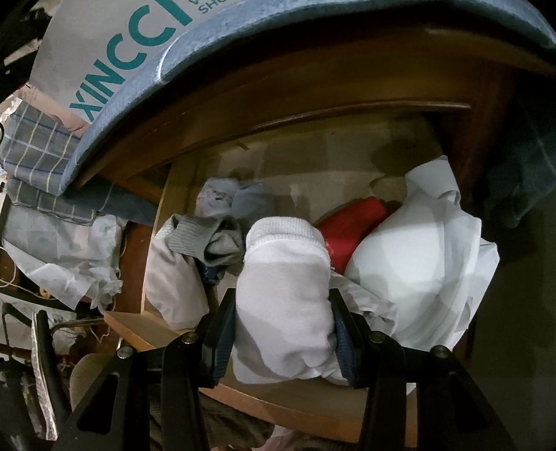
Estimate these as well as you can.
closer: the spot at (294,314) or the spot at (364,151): The spot at (294,314)
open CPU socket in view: No
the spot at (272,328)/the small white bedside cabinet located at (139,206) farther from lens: Not found
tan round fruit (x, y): Tan round fruit not found
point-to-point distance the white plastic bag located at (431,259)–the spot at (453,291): 3.0 cm
